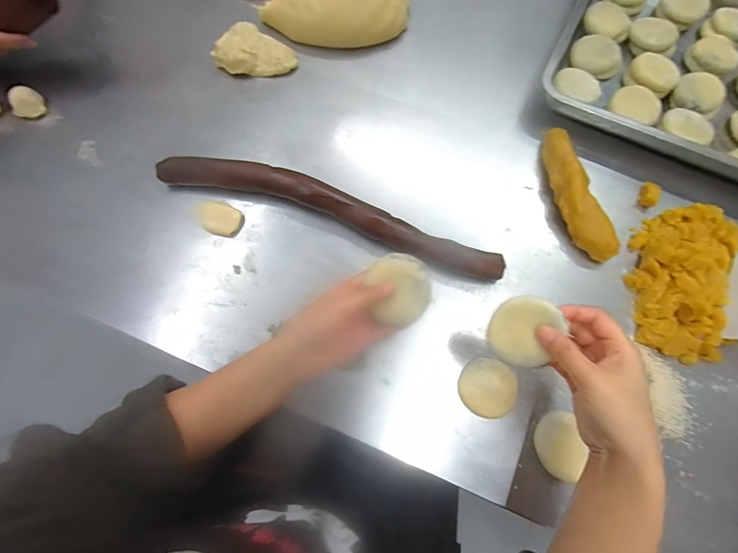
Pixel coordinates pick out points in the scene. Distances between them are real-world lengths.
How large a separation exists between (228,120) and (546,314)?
48.5 cm

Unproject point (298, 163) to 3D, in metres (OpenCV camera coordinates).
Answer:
(-0.099, -0.159, 0.497)

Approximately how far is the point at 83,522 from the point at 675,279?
58.9 centimetres

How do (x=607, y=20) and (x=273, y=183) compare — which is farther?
(x=607, y=20)

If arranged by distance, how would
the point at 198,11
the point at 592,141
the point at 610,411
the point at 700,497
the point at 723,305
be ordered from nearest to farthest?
1. the point at 610,411
2. the point at 700,497
3. the point at 723,305
4. the point at 592,141
5. the point at 198,11

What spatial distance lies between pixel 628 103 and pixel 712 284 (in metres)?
0.264

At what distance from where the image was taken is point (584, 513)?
0.904 ft

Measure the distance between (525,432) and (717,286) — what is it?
0.938 feet

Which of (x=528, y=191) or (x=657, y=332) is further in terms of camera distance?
(x=528, y=191)

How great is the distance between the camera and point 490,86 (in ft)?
1.721

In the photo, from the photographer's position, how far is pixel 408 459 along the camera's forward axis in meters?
0.403

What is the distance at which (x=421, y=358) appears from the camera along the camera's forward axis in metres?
0.433

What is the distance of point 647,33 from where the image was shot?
0.522 meters

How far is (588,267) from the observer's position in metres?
0.443

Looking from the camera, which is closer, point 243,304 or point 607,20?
point 243,304

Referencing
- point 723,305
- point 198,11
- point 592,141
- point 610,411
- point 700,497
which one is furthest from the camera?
point 198,11

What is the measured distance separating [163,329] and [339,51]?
1.534 ft

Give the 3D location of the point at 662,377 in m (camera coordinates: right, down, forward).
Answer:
(0.333, 0.114, 0.401)

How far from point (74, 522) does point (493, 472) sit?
363 mm

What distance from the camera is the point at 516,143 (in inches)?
19.74

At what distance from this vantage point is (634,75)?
502mm

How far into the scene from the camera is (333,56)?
1.781ft

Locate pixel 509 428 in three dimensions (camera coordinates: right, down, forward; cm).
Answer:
(15.6, 16.9, 39.2)
